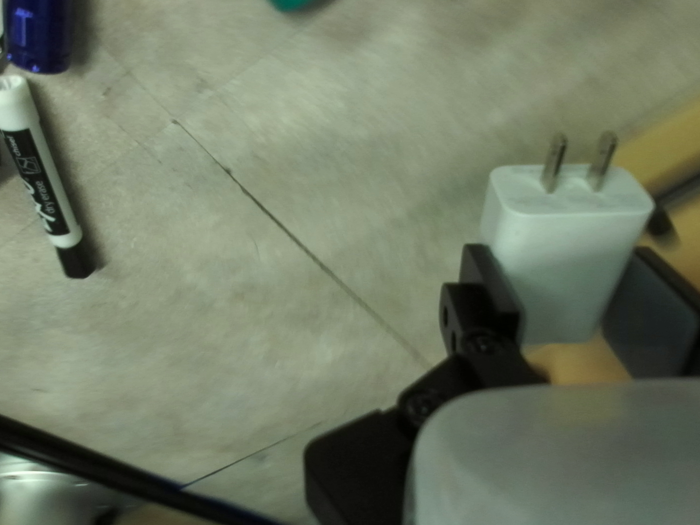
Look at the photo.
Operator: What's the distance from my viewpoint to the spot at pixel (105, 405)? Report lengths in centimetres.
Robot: 43.2 cm
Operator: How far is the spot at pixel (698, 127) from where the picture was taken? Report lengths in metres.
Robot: 0.270 m
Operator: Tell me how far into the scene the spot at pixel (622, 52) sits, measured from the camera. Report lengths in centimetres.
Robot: 26.1 cm
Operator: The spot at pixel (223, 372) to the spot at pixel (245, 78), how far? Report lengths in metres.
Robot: 0.251 m
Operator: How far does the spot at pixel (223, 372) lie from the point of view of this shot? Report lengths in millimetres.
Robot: 418 mm
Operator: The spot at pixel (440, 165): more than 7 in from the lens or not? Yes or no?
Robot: yes
